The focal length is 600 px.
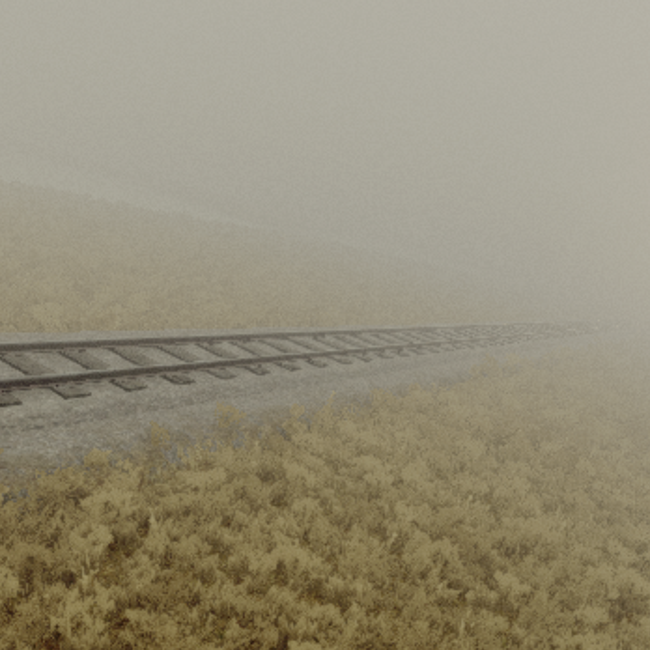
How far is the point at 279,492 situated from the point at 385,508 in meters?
1.76

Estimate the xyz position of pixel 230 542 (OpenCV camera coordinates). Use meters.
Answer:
(-1.24, 2.92, 7.87)

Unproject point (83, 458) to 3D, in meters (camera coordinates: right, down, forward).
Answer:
(-3.35, 1.94, 8.79)

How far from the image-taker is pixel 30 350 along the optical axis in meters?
11.7

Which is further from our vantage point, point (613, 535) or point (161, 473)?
point (613, 535)

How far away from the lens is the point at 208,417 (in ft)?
36.1

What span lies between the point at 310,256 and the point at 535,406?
26335 millimetres

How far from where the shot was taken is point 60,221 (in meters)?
28.4

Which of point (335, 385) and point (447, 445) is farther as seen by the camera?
point (335, 385)

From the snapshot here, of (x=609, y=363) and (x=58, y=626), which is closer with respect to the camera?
(x=58, y=626)

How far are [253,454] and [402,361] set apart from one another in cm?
863

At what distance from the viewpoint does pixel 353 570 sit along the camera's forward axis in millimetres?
7660

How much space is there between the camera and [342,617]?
6.75m

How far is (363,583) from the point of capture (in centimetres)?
720

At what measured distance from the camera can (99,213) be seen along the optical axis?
34.3 meters

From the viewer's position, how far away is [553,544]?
29.5 feet

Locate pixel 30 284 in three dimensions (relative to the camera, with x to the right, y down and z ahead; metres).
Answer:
(-8.13, -0.92, 18.69)

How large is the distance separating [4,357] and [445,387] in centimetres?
1085

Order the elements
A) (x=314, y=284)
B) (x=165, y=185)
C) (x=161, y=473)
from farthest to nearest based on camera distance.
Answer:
(x=165, y=185)
(x=314, y=284)
(x=161, y=473)

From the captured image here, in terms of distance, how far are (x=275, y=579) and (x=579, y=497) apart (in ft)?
21.7

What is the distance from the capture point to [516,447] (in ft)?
42.8

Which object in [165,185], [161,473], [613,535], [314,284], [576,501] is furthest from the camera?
[165,185]

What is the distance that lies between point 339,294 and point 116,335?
49.4ft
